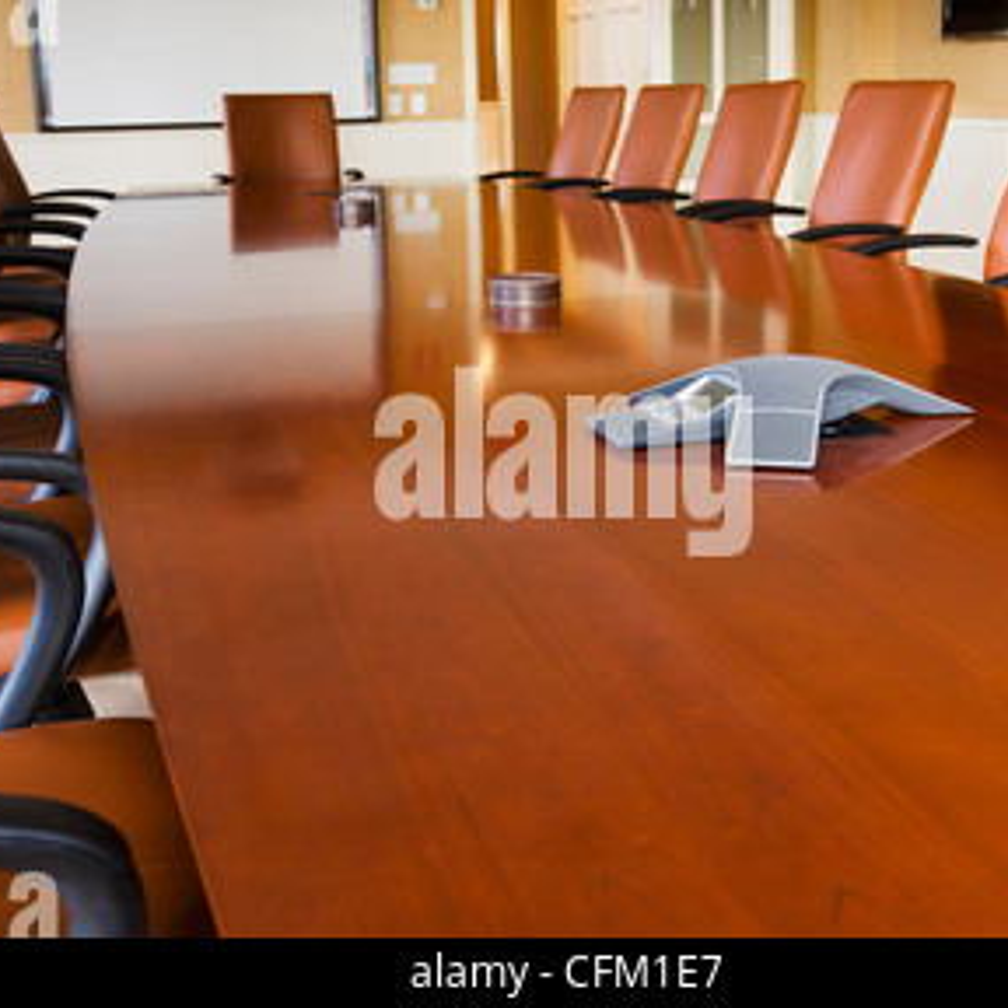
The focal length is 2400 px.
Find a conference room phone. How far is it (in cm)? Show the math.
Pixel: (761, 407)
Edge pixels: (589, 425), (967, 407)
Size in pixels = √((967 − 589)² + (425 − 407)²) = 378 px
Physical size ≈ 42.9 cm
Depth = focal length × physical size / size in pixels = 2400 × 42.9 / 378 = 272.4 cm
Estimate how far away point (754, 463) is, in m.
2.627
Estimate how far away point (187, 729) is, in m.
2.166
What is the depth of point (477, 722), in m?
2.163
